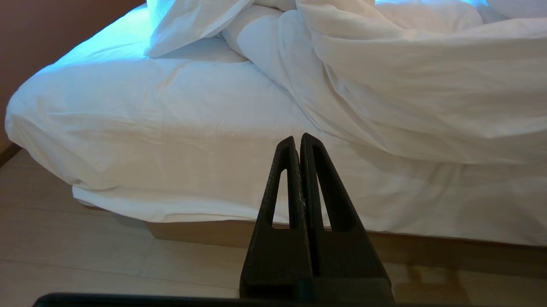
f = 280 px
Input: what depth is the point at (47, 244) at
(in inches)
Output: I'd estimate 37.6 in.
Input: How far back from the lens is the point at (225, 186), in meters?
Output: I'd say 0.592 m.
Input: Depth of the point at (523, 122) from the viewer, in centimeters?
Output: It's 29.8 cm away.
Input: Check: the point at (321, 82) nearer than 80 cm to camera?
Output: yep
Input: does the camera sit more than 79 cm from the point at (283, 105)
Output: nope
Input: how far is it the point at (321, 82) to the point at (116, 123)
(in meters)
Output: 0.397 m or so.
